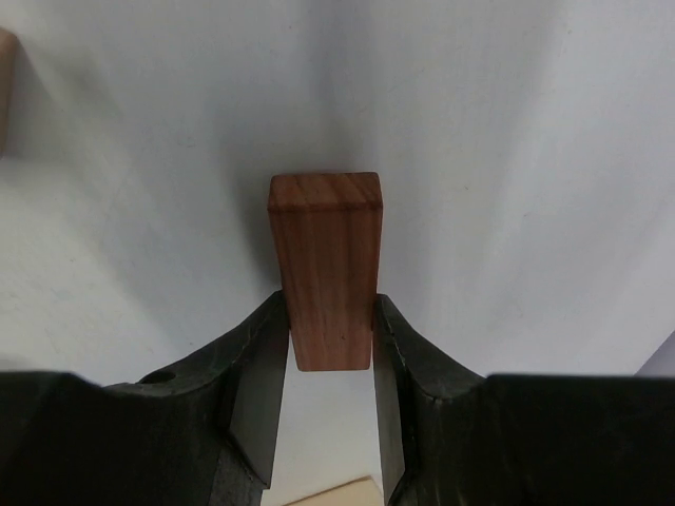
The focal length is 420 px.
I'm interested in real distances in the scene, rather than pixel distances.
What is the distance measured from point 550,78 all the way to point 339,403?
0.19 meters

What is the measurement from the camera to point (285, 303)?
5.26 inches

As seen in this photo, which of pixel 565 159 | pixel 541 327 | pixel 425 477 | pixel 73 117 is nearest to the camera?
pixel 425 477

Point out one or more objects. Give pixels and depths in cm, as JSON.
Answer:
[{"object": "reddish-brown oblong wooden block", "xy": [325, 242], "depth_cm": 11.0}]

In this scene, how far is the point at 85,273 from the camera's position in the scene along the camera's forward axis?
0.12 metres

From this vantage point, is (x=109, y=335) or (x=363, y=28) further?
(x=109, y=335)

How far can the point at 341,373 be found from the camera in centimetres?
21.0

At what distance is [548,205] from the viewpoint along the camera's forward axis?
0.16m

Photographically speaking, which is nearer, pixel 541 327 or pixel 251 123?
pixel 251 123

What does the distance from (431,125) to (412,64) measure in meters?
0.02

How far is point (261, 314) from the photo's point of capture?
0.384ft

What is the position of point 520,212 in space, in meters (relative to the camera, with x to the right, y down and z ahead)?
(0.067, -0.015, 0.158)

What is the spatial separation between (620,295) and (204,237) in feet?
0.75

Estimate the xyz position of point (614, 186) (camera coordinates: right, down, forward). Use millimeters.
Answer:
(106, -26, 162)

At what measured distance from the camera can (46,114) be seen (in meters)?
0.09

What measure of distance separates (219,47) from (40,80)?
0.124 feet

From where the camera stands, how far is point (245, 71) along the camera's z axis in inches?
3.77

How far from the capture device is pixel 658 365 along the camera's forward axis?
32.4cm
